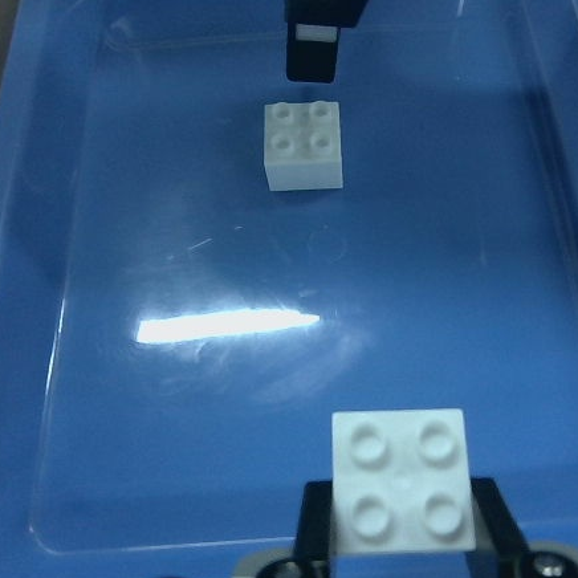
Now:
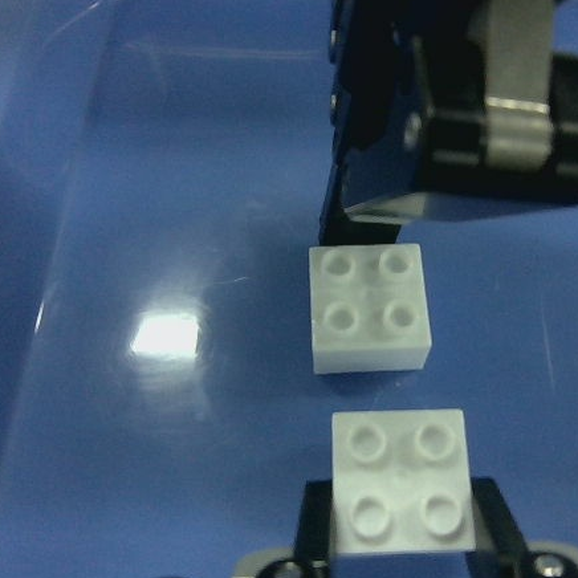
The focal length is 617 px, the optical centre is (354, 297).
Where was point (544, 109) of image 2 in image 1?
moved
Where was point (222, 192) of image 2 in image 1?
[196, 116]
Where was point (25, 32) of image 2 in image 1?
[47, 11]
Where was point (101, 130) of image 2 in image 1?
[106, 80]
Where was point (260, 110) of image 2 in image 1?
[220, 57]
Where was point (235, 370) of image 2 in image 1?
[213, 230]
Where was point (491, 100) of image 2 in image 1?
moved
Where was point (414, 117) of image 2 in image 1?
moved
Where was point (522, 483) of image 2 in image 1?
[412, 284]
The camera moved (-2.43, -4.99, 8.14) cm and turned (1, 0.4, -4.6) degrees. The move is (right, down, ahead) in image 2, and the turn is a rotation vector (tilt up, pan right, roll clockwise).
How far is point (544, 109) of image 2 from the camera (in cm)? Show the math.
Same point in image 1: it moved, so can't triangulate
Depth by eye ≈ 8.2 cm
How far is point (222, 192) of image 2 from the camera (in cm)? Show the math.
Same point in image 1: (196, 116)
Lens distortion: small
With the camera's turn undone = (196, 116) rotated by (-1, -0.4, 4.6) degrees = (207, 115)
Disparity in y = 115 - 192 = -77 px
Pixels from centre = 115 - 297 = -182 px
Depth = (focal length * move down - pixels from centre * move ahead) / disparity = (617 * (-4.99) - (-182) * 8.14) / (-77) = (-3078.83 - (-1481.48)) / (-77) = -1597.35 / (-77) = 20.7 cm
